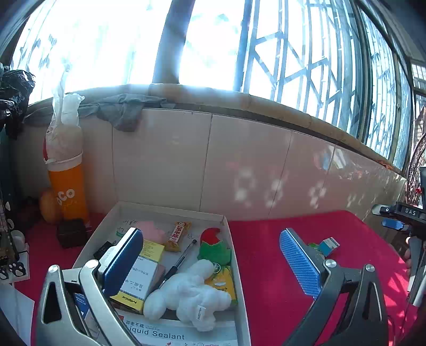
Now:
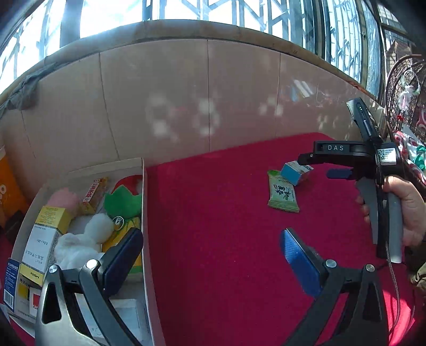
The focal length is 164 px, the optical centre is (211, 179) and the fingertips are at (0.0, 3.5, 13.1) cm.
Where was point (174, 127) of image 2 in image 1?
[250, 196]
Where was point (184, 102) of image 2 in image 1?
[263, 177]
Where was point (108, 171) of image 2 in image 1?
[191, 217]
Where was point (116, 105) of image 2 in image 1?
[214, 166]
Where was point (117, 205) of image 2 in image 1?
[215, 254]
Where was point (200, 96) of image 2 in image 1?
[275, 175]
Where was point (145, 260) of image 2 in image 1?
[241, 296]
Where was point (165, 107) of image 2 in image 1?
[249, 179]
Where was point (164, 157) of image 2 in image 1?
[233, 217]
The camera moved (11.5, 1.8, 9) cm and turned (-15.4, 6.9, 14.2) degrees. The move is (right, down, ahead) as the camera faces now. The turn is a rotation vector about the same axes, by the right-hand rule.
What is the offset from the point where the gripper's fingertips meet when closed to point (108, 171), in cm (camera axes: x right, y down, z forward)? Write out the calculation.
In image 1: (191, 217)
Lens distortion: too large to triangulate
Depth ≈ 27.1 cm
Right of the camera ≈ -19.6 cm
Down from the camera ≈ -1.7 cm
Offset = (right, down, depth) - fingertips = (-19.6, -1.7, 27.1) - (0.0, 3.5, 13.1) = (-19.6, -5.2, 14.0) cm
Is that point where the fingertips would close? no
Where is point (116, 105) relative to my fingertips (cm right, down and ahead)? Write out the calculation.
In image 1: (214, 166)
Lens distortion: too large to triangulate
Depth ≈ 23.4 cm
Right of the camera ≈ -16.8 cm
Down from the camera ≈ -13.2 cm
Offset = (right, down, depth) - fingertips = (-16.8, -13.2, 23.4) - (0.0, 3.5, 13.1) = (-16.8, -16.7, 10.3) cm
Is that point where the fingertips would close? no
